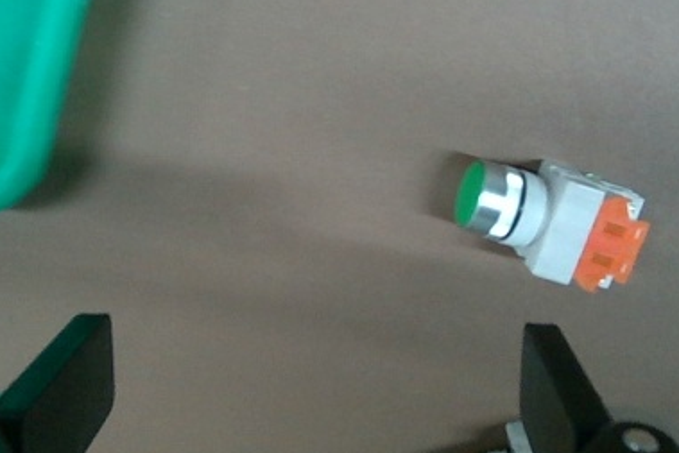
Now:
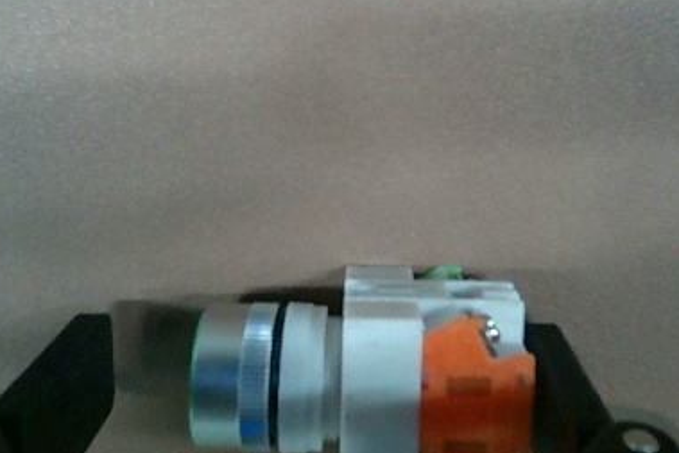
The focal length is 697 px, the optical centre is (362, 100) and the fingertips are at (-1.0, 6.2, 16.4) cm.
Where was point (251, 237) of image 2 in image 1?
[501, 130]
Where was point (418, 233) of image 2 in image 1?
[585, 152]
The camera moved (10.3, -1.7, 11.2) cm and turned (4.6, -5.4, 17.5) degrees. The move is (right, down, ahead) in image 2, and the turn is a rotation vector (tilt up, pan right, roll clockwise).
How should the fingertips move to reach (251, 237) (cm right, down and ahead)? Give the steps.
In image 1: (501, 130)
Lens distortion: small
Corrected for the turn = (501, 130) rotated by (-4.6, 5.4, -17.5) degrees = (582, 132)
Disparity in x = 582 - 251 = 331 px
Pixels from centre = 582 - 362 = 220 px
Depth = (focal length * move right - pixels from centre * move ahead) / disparity = (697 * 10.3 - 220 * 11.2) / 331 = (7179.1 - 2464) / 331 = 4715.1 / 331 = 14.2 cm
Right of the camera = (x - centre x) * depth / focal length = (251 - 362) * 14.2 / 697 = -2.3 cm
Down from the camera = (y - centre y) * depth / focal length = (237 - 100) * 14.2 / 697 = 2.8 cm
From the fingertips = (right, down, depth) - fingertips = (-2.3, 2.8, 14.2) - (-1.0, 6.2, 16.4) = (-1.3, -3.4, -2.2) cm
Between the fingers? no
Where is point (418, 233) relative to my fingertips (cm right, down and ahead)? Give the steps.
In image 1: (585, 152)
Lens distortion: small
Corrected for the turn = (585, 152) rotated by (-4.6, 5.4, -17.5) degrees = (675, 128)
Disparity in x = 675 - 418 = 257 px
Pixels from centre = 675 - 362 = 313 px
Depth = (focal length * move right - pixels from centre * move ahead) / disparity = (697 * 10.3 - 313 * 11.2) / 257 = (7179.1 - 3505.6) / 257 = 3673.5 / 257 = 14.3 cm
Right of the camera = (x - centre x) * depth / focal length = (418 - 362) * 14.3 / 697 = 1.1 cm
Down from the camera = (y - centre y) * depth / focal length = (233 - 100) * 14.3 / 697 = 2.7 cm
From the fingertips = (right, down, depth) - fingertips = (1.1, 2.7, 14.3) - (-1.0, 6.2, 16.4) = (2.1, -3.5, -2.1) cm
Between the fingers? no
